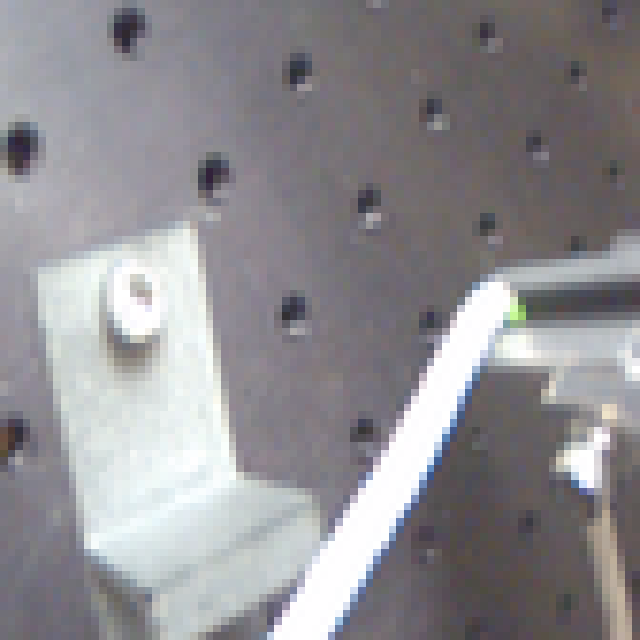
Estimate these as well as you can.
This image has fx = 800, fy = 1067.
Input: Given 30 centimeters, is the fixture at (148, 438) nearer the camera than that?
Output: yes
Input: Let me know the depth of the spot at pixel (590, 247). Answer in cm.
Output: about 20.7 centimeters
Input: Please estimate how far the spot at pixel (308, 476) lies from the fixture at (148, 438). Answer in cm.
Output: about 3.5 centimeters
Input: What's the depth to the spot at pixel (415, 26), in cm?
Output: about 17.1 centimeters
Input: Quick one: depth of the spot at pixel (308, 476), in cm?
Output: about 15.3 centimeters
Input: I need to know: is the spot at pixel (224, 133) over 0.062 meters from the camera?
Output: yes
